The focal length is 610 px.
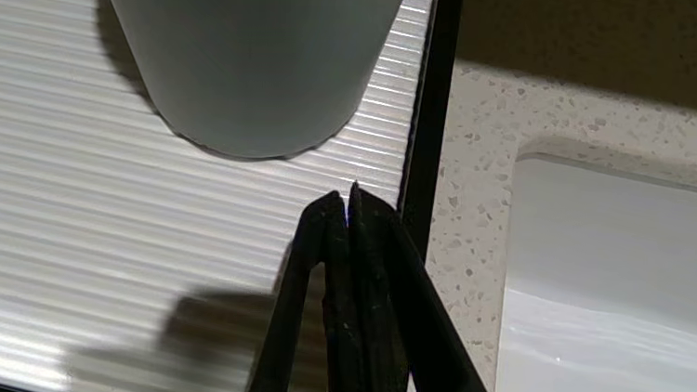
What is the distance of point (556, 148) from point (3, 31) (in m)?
0.207

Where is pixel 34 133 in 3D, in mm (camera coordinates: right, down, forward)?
(-80, -16, 149)

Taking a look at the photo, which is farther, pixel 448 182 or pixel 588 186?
pixel 588 186

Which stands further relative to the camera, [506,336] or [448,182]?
[506,336]

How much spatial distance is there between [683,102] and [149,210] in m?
0.230

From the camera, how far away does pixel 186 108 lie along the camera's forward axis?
0.449 ft

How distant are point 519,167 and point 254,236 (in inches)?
6.13

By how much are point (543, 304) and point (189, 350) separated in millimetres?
267

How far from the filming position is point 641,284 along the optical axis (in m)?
0.327

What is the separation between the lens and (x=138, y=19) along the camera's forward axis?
11.8 centimetres

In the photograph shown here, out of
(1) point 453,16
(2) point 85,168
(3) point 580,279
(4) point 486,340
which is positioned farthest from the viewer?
(3) point 580,279

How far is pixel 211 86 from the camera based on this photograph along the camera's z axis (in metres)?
0.126

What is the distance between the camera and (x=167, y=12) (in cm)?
11.0

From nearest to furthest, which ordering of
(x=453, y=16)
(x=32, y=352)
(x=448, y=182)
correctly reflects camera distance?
(x=32, y=352)
(x=453, y=16)
(x=448, y=182)

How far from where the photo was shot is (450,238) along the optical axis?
23.0 cm

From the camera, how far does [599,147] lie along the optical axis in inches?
10.13

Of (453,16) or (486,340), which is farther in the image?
(486,340)

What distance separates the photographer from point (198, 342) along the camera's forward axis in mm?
130

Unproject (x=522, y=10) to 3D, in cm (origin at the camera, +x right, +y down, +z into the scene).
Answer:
(7.6, -8.1, 28.1)

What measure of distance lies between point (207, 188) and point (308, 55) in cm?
4.8

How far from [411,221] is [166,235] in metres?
0.060

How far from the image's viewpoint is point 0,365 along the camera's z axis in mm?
122

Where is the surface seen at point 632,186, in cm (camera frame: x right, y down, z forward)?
(12.0, -0.3, 26.8)
